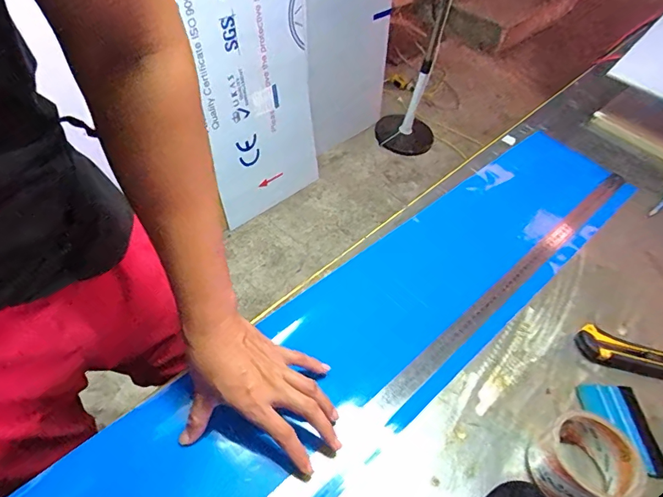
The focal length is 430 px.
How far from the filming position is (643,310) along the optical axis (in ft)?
2.033

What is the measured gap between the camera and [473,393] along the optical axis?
0.513 m

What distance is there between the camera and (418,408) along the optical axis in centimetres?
49.7

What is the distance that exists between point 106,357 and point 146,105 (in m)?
0.324

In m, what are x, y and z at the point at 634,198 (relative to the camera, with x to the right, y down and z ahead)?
(0.517, -0.086, 0.778)

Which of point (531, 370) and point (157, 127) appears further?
point (531, 370)

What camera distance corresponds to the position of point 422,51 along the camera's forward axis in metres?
2.193

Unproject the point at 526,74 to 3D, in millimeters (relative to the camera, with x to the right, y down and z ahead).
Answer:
(1012, -909, 2328)

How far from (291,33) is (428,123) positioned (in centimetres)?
95.0

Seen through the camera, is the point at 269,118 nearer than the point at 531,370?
No

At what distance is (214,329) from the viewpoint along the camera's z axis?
391 millimetres

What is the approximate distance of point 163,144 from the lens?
316mm

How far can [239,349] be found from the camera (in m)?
0.417

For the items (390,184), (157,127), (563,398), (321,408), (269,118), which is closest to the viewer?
(157,127)

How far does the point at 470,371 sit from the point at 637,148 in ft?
2.038

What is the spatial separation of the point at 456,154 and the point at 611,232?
1.415 metres

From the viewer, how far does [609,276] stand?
0.649 m

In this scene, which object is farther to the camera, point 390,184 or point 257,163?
point 390,184

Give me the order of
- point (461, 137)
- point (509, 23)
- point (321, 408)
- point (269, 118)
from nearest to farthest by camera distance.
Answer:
point (321, 408) < point (269, 118) < point (461, 137) < point (509, 23)

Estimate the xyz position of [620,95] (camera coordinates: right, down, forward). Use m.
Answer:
(0.570, -0.303, 0.895)

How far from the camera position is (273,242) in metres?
1.551

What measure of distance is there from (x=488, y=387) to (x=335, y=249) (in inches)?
42.23

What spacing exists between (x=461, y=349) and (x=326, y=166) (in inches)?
55.92
